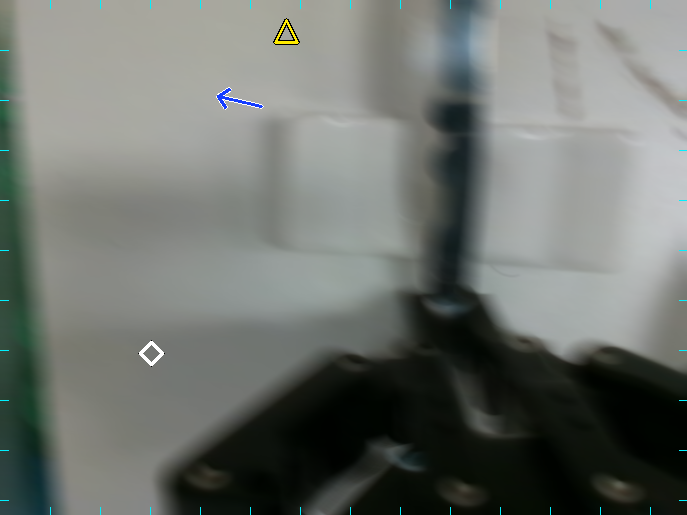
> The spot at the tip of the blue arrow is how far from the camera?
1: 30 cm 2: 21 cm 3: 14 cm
2
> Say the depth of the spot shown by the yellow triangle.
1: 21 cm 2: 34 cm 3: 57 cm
1
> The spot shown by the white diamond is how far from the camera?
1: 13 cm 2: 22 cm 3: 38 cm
2
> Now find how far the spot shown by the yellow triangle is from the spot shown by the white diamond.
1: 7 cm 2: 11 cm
2
